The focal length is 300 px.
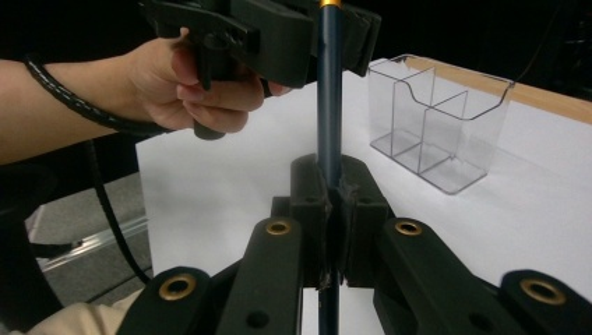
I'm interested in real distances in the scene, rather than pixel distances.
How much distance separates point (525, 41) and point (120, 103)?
4.779 ft

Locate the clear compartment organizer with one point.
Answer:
(437, 122)

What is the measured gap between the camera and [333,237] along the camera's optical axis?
8.7 centimetres

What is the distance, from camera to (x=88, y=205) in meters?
1.53

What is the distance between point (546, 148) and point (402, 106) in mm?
177

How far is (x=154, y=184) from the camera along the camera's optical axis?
0.40m

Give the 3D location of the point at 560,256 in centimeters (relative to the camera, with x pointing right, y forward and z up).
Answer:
(20.6, 23.5, -6.9)

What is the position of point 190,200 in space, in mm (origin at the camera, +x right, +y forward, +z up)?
(-125, 361, -40)

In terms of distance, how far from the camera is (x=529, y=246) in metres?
0.24

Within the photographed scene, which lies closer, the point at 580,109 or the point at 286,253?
the point at 286,253

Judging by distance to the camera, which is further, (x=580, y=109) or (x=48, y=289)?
(x=48, y=289)

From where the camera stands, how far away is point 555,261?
0.23 meters

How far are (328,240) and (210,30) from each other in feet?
0.31

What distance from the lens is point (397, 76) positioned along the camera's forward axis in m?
0.35

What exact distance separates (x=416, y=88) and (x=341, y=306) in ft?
0.77

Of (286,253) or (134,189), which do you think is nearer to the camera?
(286,253)

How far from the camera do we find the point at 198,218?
13.14 inches

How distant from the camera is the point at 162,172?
41.8 centimetres
